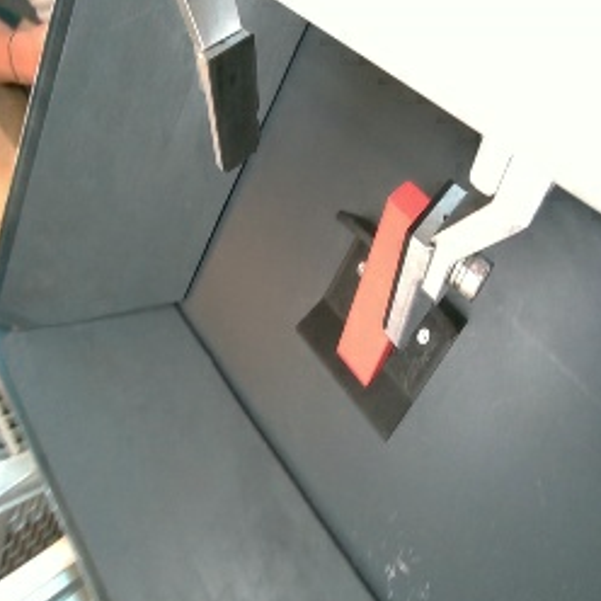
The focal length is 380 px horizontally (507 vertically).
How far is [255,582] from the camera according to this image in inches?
15.31

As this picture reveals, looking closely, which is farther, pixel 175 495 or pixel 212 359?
pixel 212 359

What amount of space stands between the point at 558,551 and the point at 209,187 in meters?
0.435

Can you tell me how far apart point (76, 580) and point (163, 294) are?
267 millimetres

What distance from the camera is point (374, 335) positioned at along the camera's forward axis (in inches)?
12.73

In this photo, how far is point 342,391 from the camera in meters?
0.404

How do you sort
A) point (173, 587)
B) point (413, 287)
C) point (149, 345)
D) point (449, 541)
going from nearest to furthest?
1. point (413, 287)
2. point (449, 541)
3. point (173, 587)
4. point (149, 345)

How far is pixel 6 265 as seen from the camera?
0.459 metres

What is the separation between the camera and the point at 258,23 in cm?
38.9

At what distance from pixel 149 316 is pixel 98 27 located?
258 mm

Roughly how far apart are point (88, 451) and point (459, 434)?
15.82 inches

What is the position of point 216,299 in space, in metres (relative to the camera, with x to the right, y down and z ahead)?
(-0.107, -0.001, 0.481)

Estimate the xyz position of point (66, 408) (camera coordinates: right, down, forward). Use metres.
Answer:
(-0.283, 0.098, 0.449)

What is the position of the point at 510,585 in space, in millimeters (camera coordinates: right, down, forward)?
(186, 189, 336)

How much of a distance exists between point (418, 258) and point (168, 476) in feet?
1.285

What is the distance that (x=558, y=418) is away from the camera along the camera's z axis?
31.3 cm

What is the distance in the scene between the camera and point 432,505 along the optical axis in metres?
0.365

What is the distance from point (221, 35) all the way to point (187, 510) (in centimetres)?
38.4

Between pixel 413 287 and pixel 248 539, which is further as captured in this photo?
pixel 248 539

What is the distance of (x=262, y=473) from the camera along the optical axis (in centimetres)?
43.1

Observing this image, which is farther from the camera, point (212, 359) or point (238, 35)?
point (212, 359)

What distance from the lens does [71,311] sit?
49.1 cm

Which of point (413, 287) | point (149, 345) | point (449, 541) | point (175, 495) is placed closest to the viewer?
point (413, 287)
